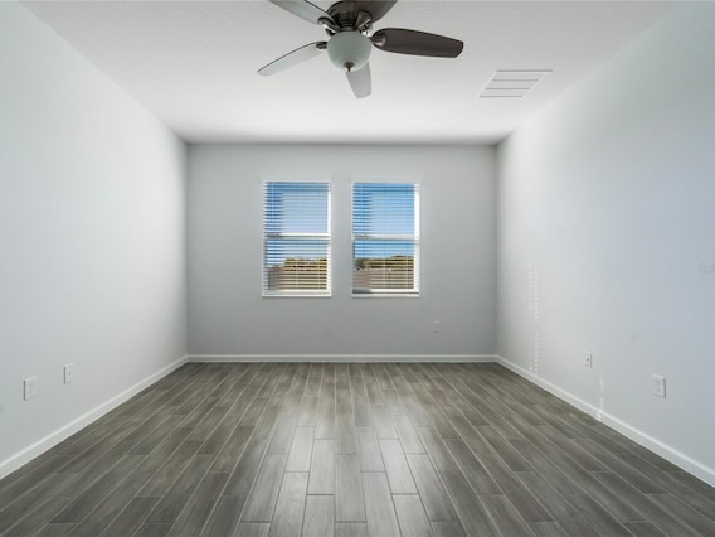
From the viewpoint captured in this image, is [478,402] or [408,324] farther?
[408,324]

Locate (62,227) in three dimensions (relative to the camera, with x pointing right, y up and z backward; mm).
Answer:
(-1913, 265, -2545)

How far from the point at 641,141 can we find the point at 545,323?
1.76 metres

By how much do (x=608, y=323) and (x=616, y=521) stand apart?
1.53 m

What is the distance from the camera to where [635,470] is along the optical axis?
88.4 inches

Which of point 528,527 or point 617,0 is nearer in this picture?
point 528,527

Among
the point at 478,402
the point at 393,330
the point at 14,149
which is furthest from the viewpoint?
the point at 393,330

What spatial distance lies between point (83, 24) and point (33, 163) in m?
0.90

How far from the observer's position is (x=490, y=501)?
6.25 feet

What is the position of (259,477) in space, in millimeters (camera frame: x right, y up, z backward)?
(-509, -1080, -2082)

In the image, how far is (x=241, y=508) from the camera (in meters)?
1.80

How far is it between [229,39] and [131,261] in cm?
200

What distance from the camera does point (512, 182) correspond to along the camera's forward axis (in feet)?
14.8

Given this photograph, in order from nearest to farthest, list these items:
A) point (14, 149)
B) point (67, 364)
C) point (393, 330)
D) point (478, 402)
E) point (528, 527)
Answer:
point (528, 527) < point (14, 149) < point (67, 364) < point (478, 402) < point (393, 330)

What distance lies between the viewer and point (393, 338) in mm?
4823

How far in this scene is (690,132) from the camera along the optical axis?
7.54 feet

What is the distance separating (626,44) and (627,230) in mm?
1207

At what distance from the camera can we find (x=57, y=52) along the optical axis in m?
2.51

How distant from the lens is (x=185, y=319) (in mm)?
4665

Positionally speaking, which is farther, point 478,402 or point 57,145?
point 478,402

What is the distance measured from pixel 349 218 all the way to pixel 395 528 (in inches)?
141

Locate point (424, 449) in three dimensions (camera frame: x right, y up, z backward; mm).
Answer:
(399, -1084, -2451)

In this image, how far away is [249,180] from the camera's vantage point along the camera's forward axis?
475 centimetres
